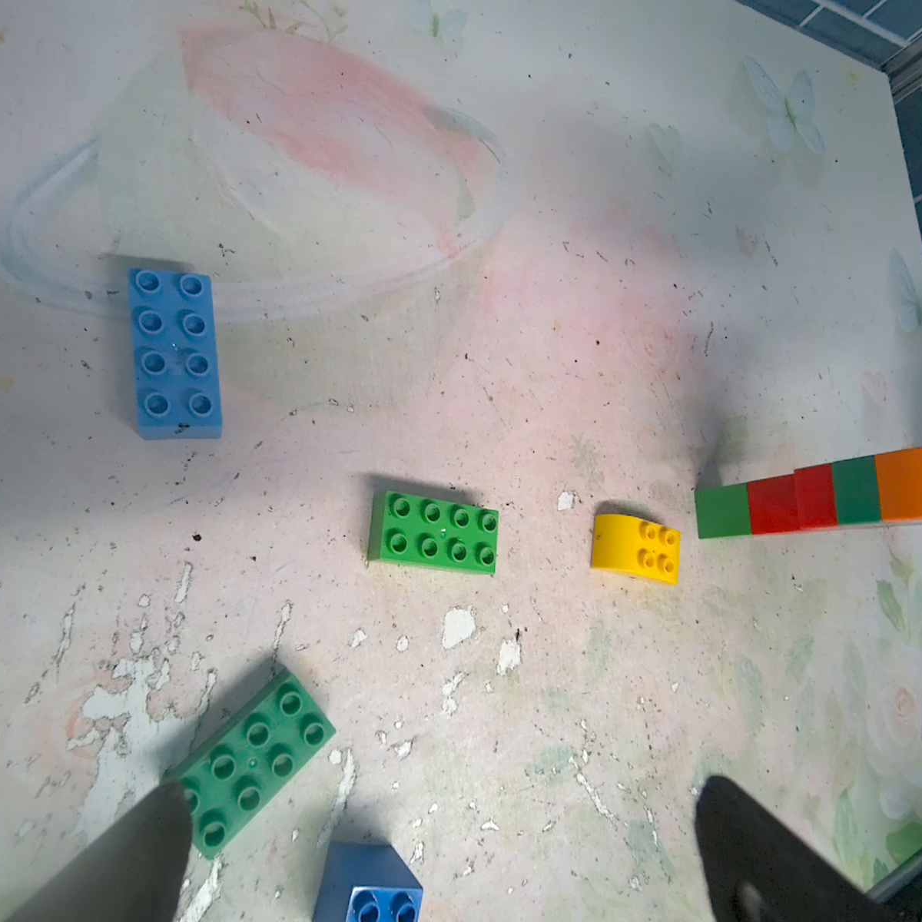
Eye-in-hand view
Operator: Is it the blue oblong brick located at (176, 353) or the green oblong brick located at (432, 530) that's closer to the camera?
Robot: Between the green oblong brick located at (432, 530) and the blue oblong brick located at (176, 353), the nearer to the camera turns out to be the blue oblong brick.
